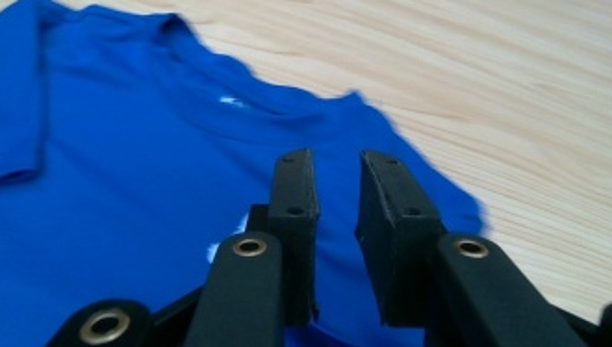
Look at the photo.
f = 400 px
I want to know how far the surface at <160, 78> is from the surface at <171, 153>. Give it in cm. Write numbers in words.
five centimetres
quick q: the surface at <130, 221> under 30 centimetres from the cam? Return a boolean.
true
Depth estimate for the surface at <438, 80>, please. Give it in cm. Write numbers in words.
twenty-seven centimetres
